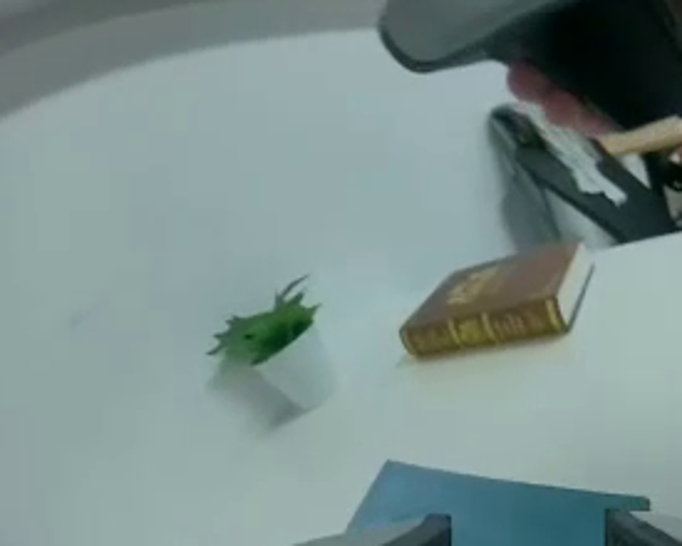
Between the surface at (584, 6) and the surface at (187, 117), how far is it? 63 cm
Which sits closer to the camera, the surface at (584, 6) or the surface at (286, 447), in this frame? The surface at (584, 6)
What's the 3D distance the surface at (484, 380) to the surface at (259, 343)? 32 cm
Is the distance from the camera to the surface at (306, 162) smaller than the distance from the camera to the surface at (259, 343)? No
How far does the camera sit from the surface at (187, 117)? 62 cm
